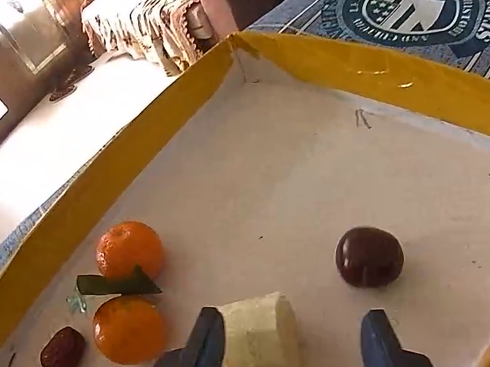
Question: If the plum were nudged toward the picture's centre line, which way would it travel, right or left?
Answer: left

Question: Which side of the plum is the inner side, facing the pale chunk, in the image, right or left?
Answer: left

